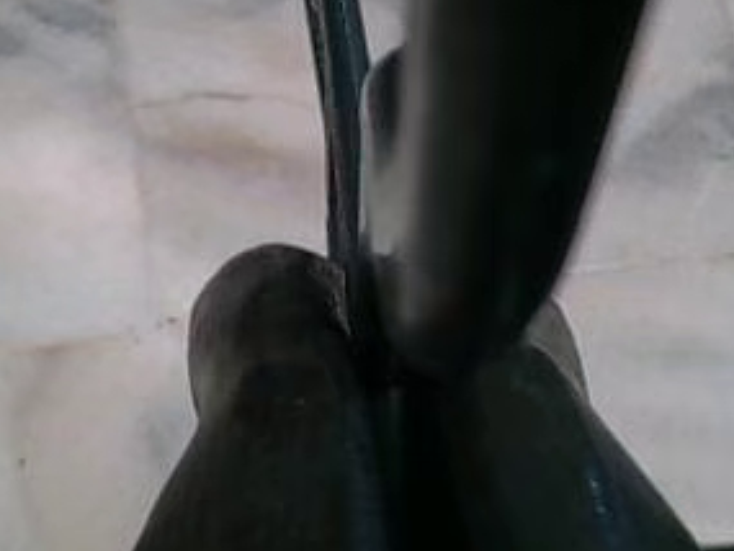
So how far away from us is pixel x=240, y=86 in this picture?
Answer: Its depth is about 35.4 inches.
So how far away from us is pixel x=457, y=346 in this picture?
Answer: Its depth is about 2.7 inches.
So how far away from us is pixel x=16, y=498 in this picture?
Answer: Its depth is about 29.0 inches.
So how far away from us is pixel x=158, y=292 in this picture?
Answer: Its depth is about 32.1 inches.
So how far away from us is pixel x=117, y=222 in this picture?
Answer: Its depth is about 32.6 inches.
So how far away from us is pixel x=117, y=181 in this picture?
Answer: Its depth is about 33.1 inches.
